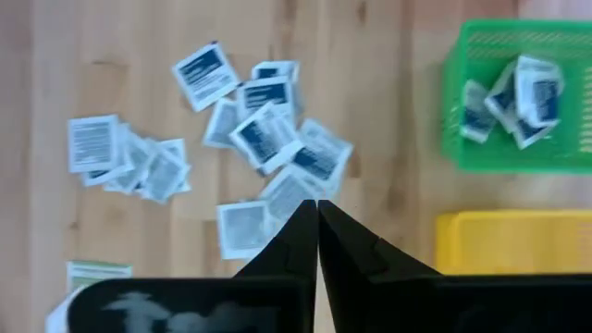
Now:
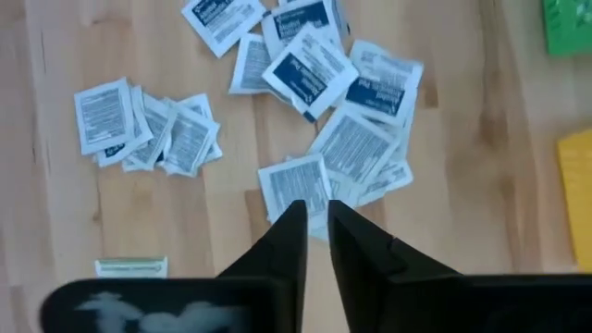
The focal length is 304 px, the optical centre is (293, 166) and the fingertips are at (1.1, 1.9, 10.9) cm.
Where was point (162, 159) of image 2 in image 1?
[139, 187]
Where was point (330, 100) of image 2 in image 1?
[280, 161]
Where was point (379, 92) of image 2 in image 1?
[317, 160]
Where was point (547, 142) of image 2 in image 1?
[429, 216]
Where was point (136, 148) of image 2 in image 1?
[118, 175]
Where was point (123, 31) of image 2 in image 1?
[121, 75]
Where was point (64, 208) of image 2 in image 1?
[45, 215]
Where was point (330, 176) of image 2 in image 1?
[271, 220]
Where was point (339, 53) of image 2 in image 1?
[291, 127]
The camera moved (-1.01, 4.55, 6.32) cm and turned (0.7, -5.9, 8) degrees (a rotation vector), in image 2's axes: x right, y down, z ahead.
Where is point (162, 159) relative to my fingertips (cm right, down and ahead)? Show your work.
Same point in image 1: (139, 187)
Lens distortion: small
Without the rotation = (139, 187) rotated by (-0.7, 5.9, -8) degrees = (181, 208)
Disparity in y = 208 - 159 = 49 px
Pixels from centre = 208 - 166 = 42 px
Depth = (focal length * move down - pixels from centre * move ahead) / disparity = (304 * 4.55 - 42 * 6.32) / 49 = (1383.2 - 265.44) / 49 = 1117.76 / 49 = 22.8 cm
Right of the camera = (x - centre x) * depth / focal length = (162 - 293) * 22.8 / 304 = -9.8 cm
Down from the camera = (y - centre y) * depth / focal length = (159 - 166) * 22.8 / 304 = -0.5 cm
From the fingertips = (right, down, depth) - fingertips = (-9.8, -0.5, 22.8) - (1.1, 1.9, 10.9) = (-10.9, -2.4, 11.9) cm
Would the fingertips close on that exact spot? no
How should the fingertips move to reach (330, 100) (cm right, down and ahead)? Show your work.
Same point in image 1: (280, 161)
Lens distortion: small
Without the rotation = (280, 161) rotated by (-0.7, 5.9, -8) degrees = (311, 164)
Disparity in y = 164 - 100 = 64 px
Pixels from centre = 164 - 166 = -2 px
Depth = (focal length * move down - pixels from centre * move ahead) / disparity = (304 * 4.55 - (-2) * 6.32) / 64 = (1383.2 - (-12.64)) / 64 = 1395.84 / 64 = 21.8 cm
Right of the camera = (x - centre x) * depth / focal length = (330 - 293) * 21.8 / 304 = 2.7 cm
Down from the camera = (y - centre y) * depth / focal length = (100 - 166) * 21.8 / 304 = -4.7 cm
From the fingertips = (right, down, depth) - fingertips = (2.7, -4.7, 21.8) - (1.1, 1.9, 10.9) = (1.6, -6.6, 10.9) cm
Would the fingertips close on that exact spot? no
